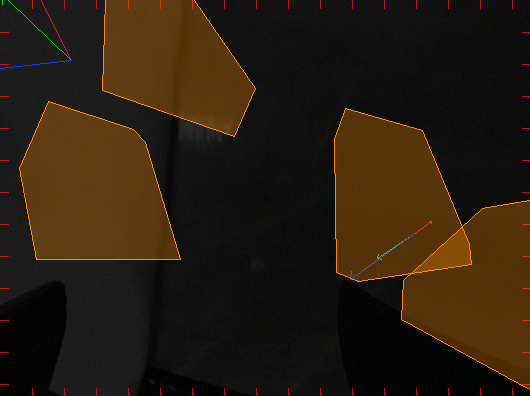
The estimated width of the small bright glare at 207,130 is 1.1 centimeters.
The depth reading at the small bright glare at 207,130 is 18.3 centimeters.
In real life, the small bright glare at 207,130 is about 2.1 centimeters long.
